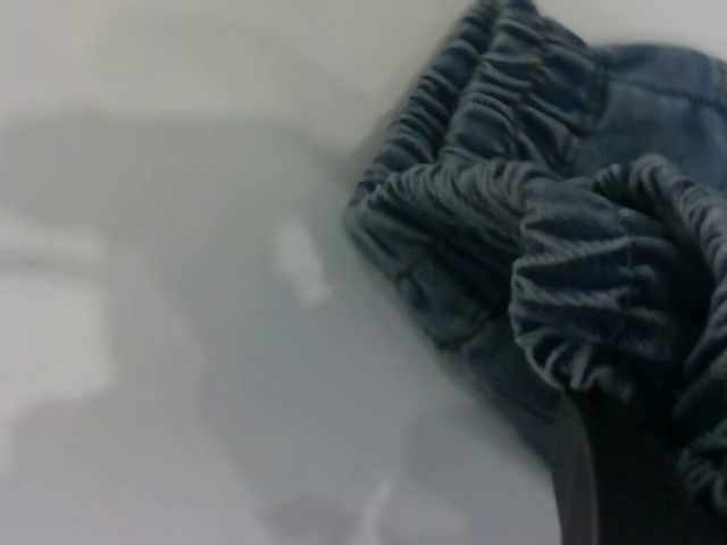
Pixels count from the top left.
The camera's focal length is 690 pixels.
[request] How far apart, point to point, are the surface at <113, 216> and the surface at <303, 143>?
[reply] around 5.6 centimeters
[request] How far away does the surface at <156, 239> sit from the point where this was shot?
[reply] around 18.1 centimeters
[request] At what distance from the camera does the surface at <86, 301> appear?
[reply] around 17.3 centimeters
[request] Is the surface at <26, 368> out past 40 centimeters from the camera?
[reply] no
